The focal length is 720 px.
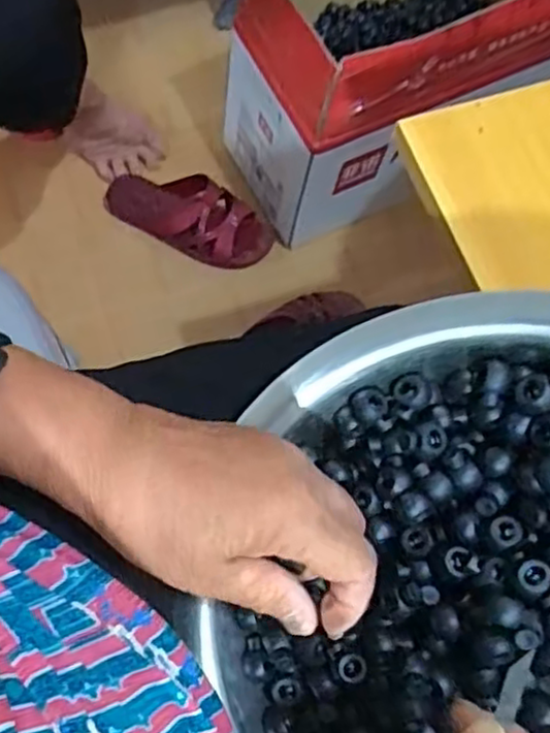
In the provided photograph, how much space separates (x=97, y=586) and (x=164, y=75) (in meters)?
0.98

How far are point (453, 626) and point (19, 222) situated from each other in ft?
2.81

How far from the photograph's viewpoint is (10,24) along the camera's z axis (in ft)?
2.00

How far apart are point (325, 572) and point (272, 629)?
0.09m

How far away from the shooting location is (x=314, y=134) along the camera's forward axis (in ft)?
2.68

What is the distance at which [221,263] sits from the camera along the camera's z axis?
0.99 m

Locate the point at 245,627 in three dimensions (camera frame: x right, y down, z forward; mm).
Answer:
(-17, 138, 368)

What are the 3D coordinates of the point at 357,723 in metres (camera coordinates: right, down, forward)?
(0.039, 0.175, 0.344)

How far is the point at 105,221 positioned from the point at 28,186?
4.68 inches

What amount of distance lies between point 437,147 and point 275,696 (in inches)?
13.43

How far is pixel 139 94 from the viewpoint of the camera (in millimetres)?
1093

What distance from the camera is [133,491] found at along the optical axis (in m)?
0.28

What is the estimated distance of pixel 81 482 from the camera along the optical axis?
0.893 feet

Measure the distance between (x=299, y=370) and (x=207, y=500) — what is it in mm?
104

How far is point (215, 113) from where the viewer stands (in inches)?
42.45

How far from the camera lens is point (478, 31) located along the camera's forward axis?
2.684 feet

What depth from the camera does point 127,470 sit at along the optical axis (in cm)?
27.8

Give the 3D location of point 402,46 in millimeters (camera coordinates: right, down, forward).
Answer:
(118, -308, 770)
